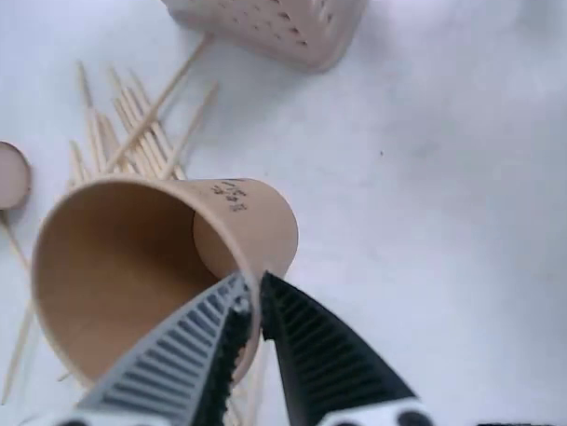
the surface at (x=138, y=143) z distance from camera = 301 millimetres.
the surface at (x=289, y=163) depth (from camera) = 269 millimetres.
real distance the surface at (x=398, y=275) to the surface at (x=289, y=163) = 95 millimetres.
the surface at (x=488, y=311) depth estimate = 239 millimetres.
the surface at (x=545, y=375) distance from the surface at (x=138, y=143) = 289 millimetres.
